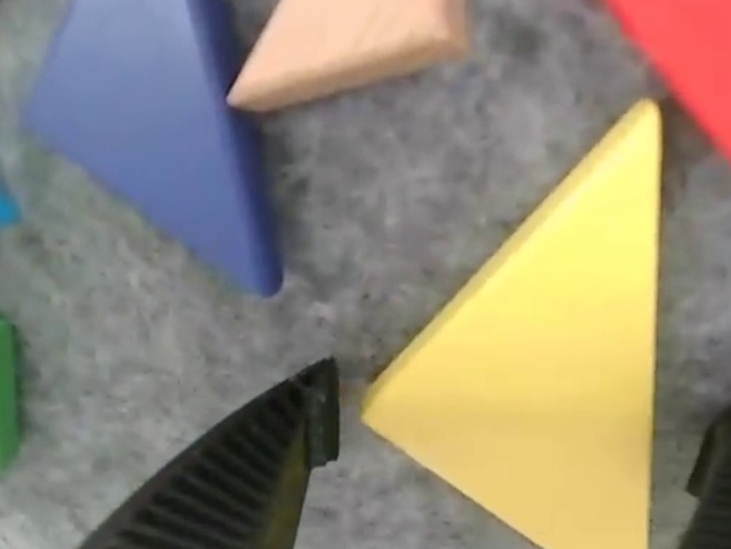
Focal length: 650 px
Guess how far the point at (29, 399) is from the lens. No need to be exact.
It's about 134 mm away.
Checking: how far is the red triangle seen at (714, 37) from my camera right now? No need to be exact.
Roughly 86 mm.
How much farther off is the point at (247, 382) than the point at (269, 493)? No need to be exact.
The gap is 33 mm.
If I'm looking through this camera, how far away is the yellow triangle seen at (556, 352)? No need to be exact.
The camera is 108 mm from the yellow triangle seen at (556, 352).
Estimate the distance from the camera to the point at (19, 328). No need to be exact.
Roughly 127 mm.
